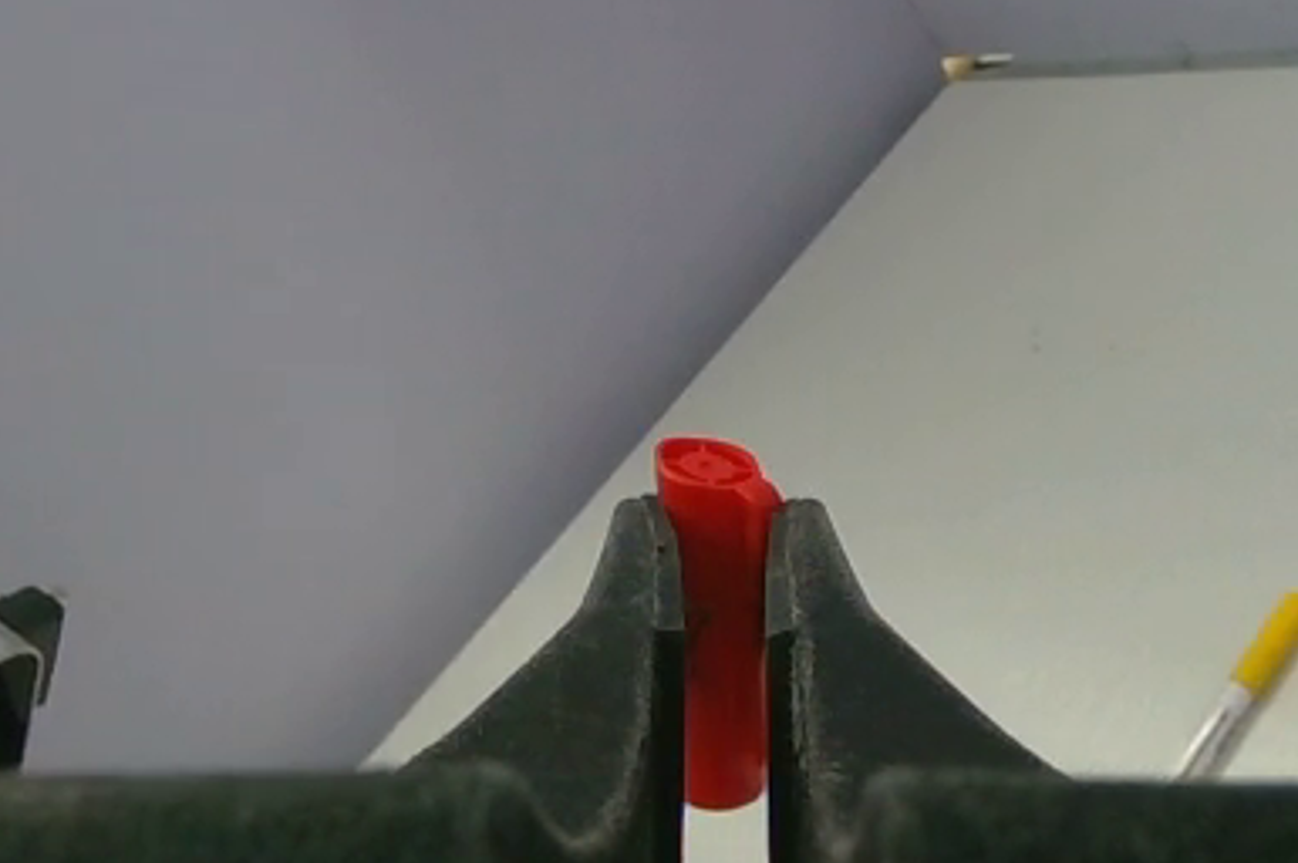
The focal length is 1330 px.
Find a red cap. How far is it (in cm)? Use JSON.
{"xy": [713, 490], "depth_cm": 13.5}
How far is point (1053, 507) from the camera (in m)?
0.580
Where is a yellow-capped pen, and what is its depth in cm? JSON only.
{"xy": [1292, 625], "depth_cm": 46.3}
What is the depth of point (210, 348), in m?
0.681
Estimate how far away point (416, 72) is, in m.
0.725
